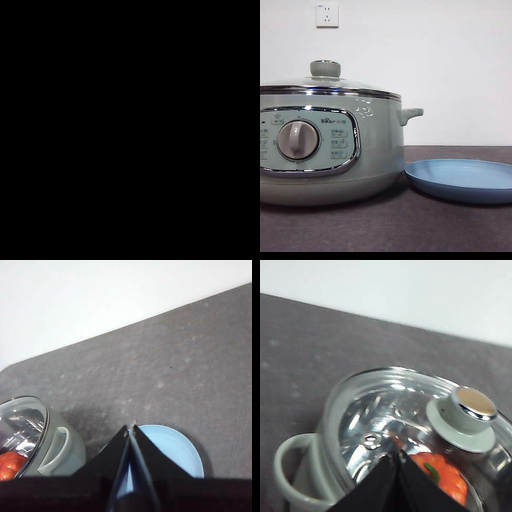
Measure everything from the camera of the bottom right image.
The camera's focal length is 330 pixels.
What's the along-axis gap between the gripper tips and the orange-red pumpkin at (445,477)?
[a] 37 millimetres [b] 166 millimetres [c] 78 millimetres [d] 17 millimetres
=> b
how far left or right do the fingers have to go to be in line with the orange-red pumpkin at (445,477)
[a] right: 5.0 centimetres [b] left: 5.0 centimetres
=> a
